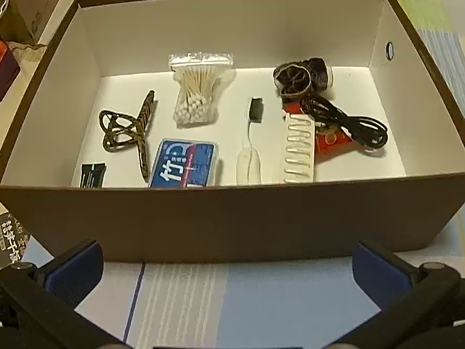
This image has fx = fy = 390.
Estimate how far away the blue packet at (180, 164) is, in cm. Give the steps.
True size ≈ 5.4 cm
Endpoints: (154, 162), (213, 167)
Size in the image = √((213 - 154)² + (167 - 162)²) = 59 px
Depth = focal length × true size / size in the image = 390 × 5.4 / 59 = 35.7 cm
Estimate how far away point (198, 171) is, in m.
0.34
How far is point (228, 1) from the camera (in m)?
0.39
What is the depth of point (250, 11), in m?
0.40
